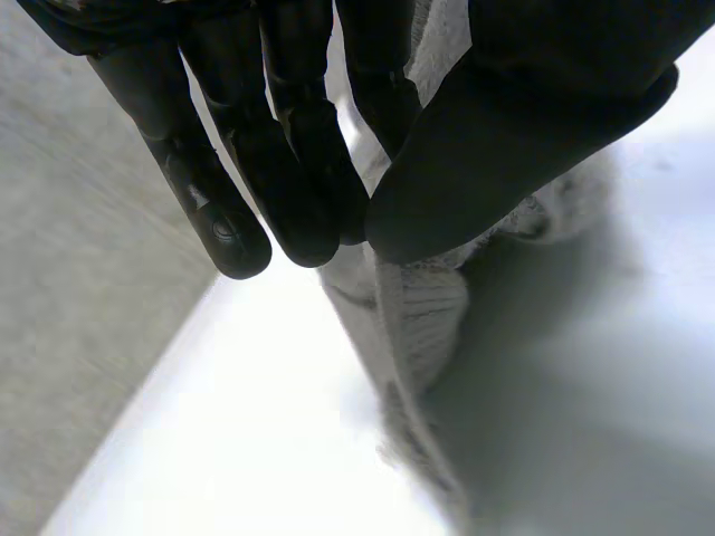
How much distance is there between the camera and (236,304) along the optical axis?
62.9 centimetres

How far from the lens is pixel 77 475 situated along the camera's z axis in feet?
2.091

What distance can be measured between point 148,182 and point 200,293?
198mm

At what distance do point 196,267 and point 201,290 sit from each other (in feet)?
0.134

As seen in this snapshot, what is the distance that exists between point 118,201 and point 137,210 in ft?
0.097

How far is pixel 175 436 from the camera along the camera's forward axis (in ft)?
1.707

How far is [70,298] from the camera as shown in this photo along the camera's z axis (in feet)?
2.107

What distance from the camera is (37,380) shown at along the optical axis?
2.026 ft

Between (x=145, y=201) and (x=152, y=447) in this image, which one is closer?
(x=152, y=447)

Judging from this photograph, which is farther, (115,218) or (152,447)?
(115,218)

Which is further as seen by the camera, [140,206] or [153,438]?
[140,206]

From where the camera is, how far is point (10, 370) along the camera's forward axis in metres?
0.602

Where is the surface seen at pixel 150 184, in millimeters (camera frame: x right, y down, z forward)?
(-336, -141, 704)

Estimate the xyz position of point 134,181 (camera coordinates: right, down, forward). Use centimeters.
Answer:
(-35.6, -14.4, 69.3)

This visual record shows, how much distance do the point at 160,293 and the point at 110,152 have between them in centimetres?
23.1

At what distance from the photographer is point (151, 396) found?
636 mm

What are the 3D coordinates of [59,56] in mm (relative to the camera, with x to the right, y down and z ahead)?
(-442, -319, 643)

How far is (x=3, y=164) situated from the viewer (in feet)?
1.981

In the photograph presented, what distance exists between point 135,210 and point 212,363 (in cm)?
29.8

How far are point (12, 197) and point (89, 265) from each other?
132 millimetres

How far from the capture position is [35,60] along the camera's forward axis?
2.054ft
